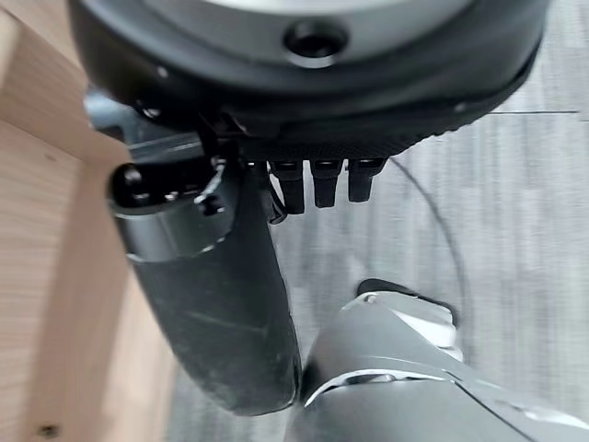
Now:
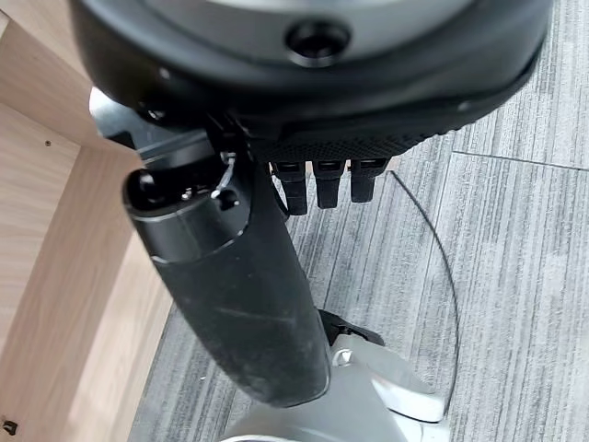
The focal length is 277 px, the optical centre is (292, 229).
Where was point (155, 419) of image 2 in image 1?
[185, 401]
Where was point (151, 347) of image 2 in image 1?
hidden
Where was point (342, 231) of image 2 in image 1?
hidden
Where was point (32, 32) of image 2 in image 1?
[42, 36]
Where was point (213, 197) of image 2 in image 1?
moved
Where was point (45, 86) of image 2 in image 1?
[51, 91]
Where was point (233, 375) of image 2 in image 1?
on the gripper
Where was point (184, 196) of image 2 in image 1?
on the gripper
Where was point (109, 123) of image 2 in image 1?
on the gripper
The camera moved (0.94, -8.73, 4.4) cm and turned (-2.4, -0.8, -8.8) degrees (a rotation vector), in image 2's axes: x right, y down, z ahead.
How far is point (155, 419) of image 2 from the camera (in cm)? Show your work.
Same point in image 1: (185, 401)
Lens distortion: small
With the camera's turn undone = (185, 401) rotated by (2.4, 0.8, 8.8) degrees = (168, 367)
Parallax in y = 367 - 419 = -52 px
Pixels from centre = 367 - 229 = 138 px
Depth = (focal length · move down - pixels from centre · move ahead) / parallax = (277 · (-8.73) - 138 · 4.4) / (-52) = (-2418.21 - 607.2) / (-52) = -3025.41 / (-52) = 58.2 cm
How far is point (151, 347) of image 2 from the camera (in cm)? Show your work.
Same point in image 1: hidden, so can't triangulate
Depth ≈ 59.0 cm
